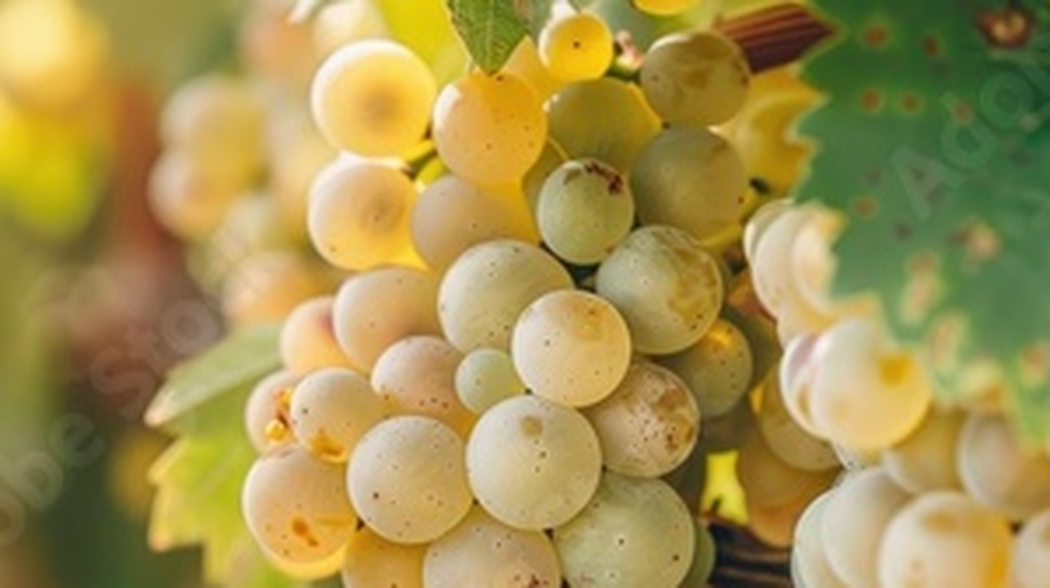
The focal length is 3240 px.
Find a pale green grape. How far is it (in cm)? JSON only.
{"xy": [946, 565], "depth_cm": 33.2}
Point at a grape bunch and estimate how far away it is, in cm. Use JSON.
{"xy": [537, 460], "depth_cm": 37.1}
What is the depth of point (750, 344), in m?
0.393
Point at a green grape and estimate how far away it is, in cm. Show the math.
Position in the image: (628, 544)
Endpoints: (568, 582), (684, 505)
Size in pixels = sqrt((684 - 568)^2 + (582 - 505)^2) = 139 px
Actual size ≈ 1.6 cm
Distance from the camera = focal length * actual size / size in pixels = 3240 * 1.6 / 139 = 37.3 cm
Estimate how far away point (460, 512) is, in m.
0.380
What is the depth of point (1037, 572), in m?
0.330
